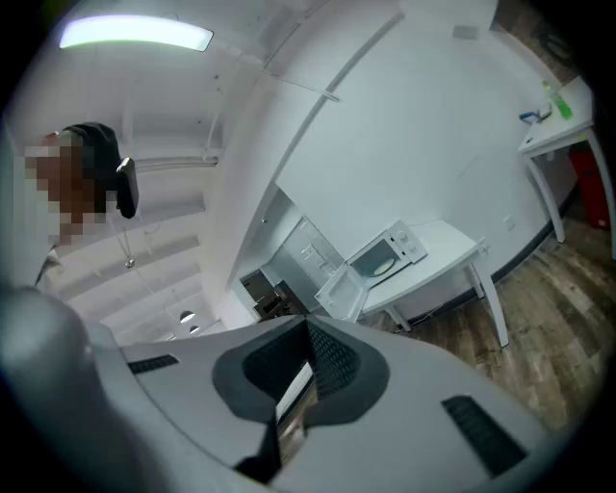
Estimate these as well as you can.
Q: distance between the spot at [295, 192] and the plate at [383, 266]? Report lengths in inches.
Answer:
Approx. 43 inches.
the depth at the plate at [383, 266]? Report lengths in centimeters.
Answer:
Approx. 88 centimeters.
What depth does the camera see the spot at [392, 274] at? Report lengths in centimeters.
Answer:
Approx. 83 centimeters.
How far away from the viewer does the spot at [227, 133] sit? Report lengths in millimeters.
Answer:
Approx. 1627 millimeters.
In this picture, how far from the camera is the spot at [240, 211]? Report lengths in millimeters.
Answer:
Approx. 2016 millimeters.
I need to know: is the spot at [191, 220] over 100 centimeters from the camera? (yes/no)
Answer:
Yes.
